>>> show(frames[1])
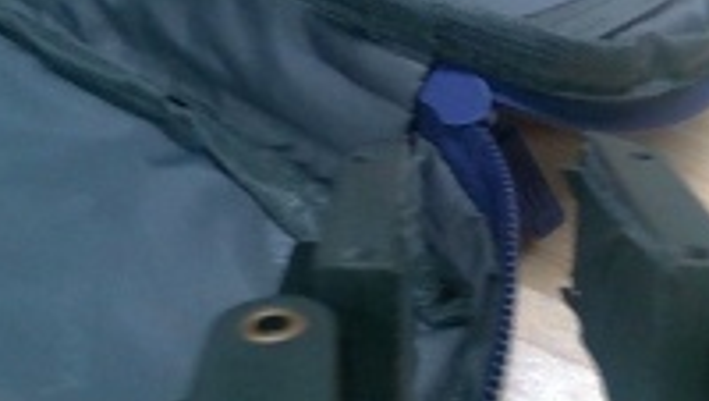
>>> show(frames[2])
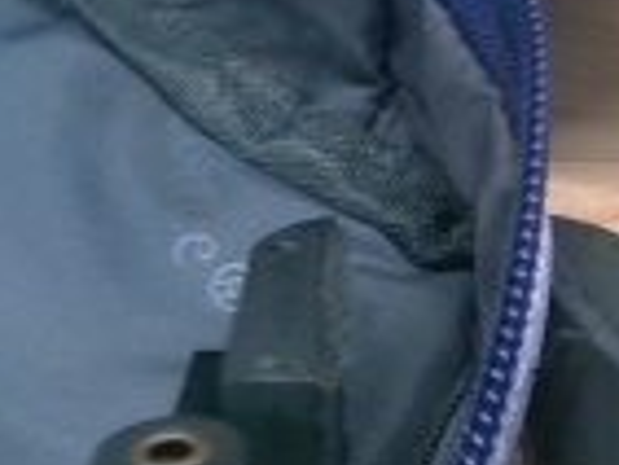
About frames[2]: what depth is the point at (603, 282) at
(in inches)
3.3 in

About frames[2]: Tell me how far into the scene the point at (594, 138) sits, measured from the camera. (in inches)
5.1 in

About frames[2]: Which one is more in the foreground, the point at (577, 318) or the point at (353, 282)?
The point at (577, 318)

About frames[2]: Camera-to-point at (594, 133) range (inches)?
5.2 in

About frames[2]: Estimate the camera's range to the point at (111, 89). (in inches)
5.2 in

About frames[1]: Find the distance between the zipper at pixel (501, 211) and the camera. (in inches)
4.5 in

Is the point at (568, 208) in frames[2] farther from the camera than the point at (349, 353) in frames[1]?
Yes

